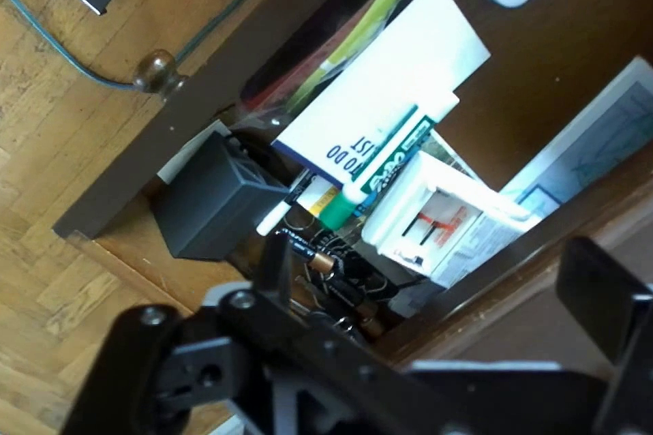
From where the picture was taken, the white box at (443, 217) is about 322 millimetres away.
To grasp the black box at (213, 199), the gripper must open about 82 millimetres.
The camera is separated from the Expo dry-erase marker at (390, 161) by 318 millimetres.
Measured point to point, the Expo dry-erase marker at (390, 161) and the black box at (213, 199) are 114 millimetres apart.
